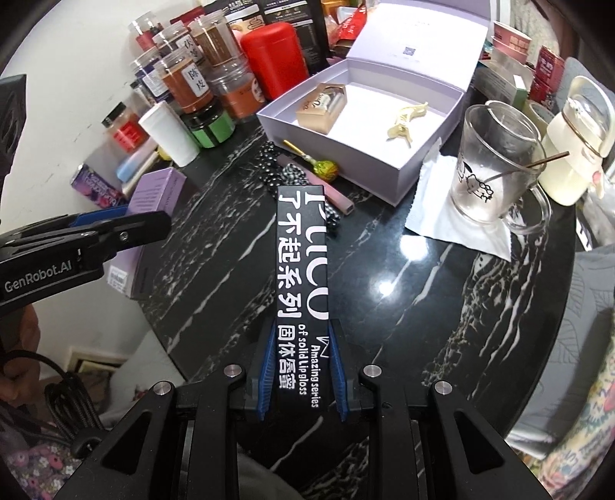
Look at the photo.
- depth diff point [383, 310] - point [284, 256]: 10cm
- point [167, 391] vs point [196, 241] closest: point [167, 391]
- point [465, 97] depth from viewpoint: 23cm
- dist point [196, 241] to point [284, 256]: 23cm
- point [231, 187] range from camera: 32cm
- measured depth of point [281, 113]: 31cm
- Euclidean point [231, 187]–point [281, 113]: 14cm
